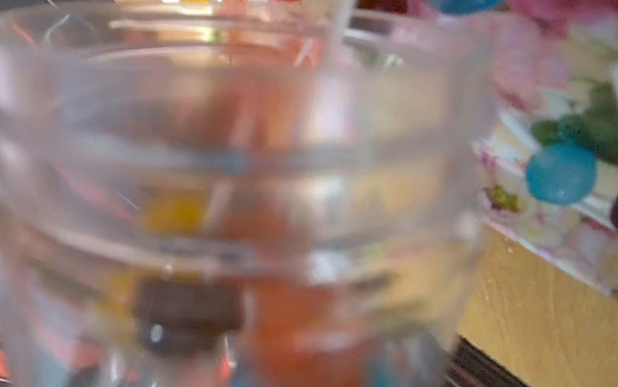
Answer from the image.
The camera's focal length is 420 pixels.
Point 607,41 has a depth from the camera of 0.083 metres.
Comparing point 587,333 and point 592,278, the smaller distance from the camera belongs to point 592,278.
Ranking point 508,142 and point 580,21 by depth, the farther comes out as point 508,142.
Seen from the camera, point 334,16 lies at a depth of 0.120 metres.
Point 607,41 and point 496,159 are 0.055 metres apart.
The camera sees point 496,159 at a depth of 0.135 metres.
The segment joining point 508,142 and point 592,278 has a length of 0.044 metres.
